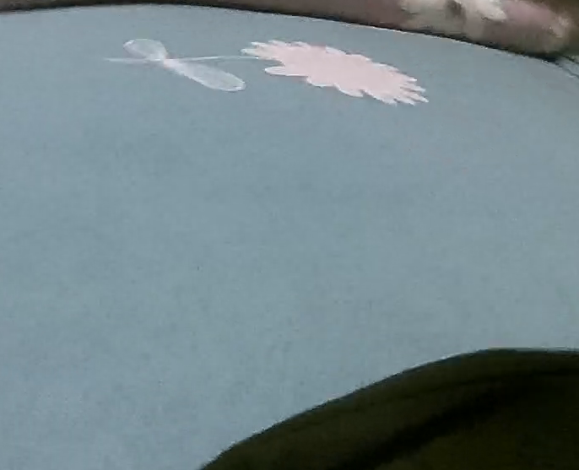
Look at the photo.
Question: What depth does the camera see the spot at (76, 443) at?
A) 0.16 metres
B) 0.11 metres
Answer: A)

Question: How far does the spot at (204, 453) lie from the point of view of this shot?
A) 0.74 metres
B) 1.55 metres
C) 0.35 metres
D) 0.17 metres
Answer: D)

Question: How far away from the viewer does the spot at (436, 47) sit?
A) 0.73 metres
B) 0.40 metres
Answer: A)

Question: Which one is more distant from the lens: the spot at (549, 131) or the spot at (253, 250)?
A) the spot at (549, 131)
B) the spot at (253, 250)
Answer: A)

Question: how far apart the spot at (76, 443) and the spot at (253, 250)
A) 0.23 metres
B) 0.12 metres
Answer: B)

